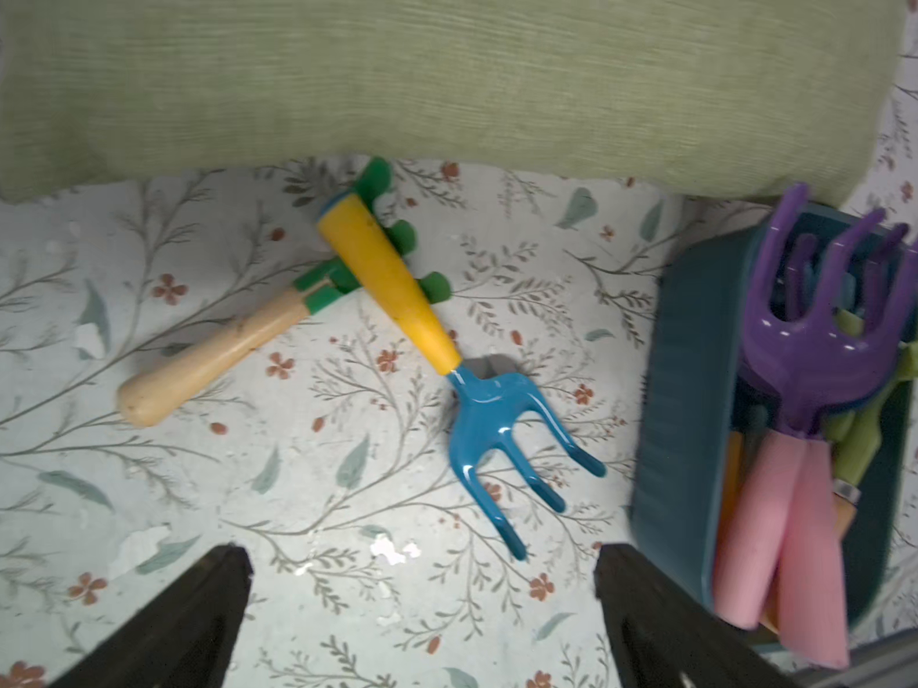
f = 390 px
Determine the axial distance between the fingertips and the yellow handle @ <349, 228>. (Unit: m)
0.134 m.

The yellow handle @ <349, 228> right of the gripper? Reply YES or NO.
NO.

